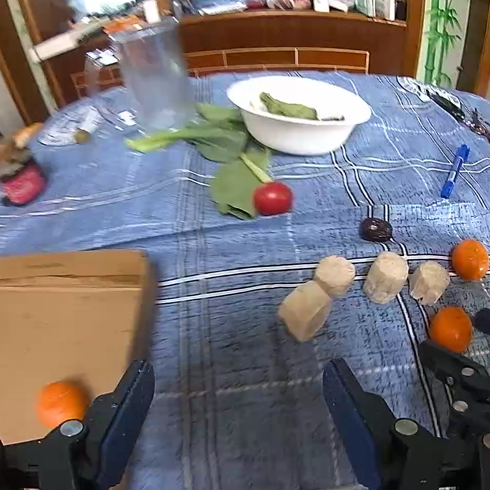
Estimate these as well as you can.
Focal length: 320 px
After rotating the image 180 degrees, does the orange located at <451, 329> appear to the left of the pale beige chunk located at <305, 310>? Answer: yes
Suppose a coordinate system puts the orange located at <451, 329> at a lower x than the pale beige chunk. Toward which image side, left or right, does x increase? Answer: left
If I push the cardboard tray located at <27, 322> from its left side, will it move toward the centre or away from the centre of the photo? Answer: toward the centre
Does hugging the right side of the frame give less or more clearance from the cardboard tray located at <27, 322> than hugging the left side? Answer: more
